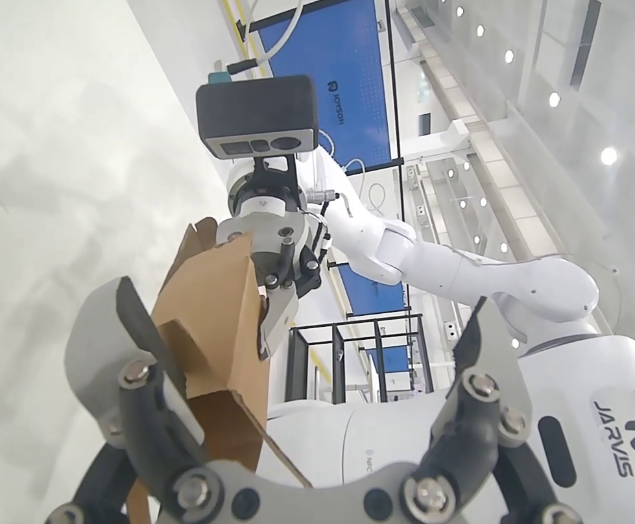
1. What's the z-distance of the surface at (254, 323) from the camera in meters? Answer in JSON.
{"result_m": 0.18}
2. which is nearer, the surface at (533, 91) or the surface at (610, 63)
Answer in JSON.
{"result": "surface at (610, 63)"}
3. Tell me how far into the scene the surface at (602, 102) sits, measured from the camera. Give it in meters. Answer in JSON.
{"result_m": 3.48}
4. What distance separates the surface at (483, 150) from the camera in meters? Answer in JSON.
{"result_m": 5.36}
